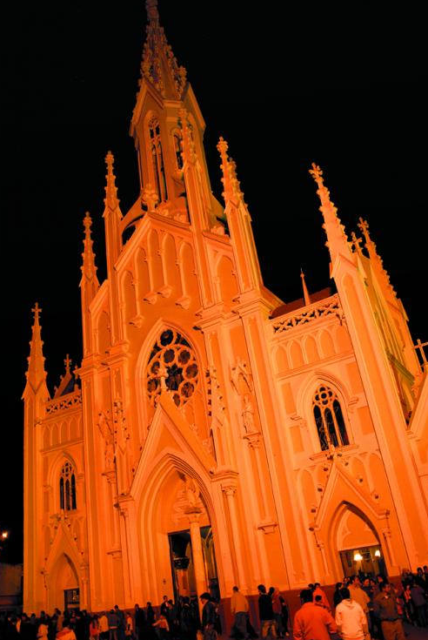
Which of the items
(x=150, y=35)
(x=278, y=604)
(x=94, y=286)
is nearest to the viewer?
(x=278, y=604)

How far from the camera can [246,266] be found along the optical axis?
22489 mm

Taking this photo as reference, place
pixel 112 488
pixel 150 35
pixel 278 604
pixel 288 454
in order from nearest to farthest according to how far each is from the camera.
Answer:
pixel 278 604
pixel 288 454
pixel 112 488
pixel 150 35

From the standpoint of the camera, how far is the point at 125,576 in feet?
68.4

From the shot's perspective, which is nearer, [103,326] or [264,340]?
[264,340]

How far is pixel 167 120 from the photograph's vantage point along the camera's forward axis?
33.7 metres

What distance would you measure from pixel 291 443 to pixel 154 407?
662 centimetres

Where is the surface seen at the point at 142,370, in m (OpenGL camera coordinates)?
(-3.16, -2.22, -24.64)

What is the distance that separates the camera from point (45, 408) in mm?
27689

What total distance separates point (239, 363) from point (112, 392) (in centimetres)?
643

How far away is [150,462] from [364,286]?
1044 cm

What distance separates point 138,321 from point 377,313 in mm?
10381

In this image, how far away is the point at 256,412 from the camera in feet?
66.7

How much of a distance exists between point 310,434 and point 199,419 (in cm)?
483

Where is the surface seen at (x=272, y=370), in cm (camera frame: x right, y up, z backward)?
(216, -186, -2063)

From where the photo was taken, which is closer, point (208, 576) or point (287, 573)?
point (287, 573)

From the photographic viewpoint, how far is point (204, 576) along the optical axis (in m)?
19.3

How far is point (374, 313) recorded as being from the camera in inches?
827

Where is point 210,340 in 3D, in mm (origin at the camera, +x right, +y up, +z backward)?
(-157, -800, -22436)

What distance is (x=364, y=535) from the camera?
17.8 m

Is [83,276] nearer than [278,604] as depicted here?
No

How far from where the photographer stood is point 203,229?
977 inches

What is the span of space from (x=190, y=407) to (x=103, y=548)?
6.44 meters
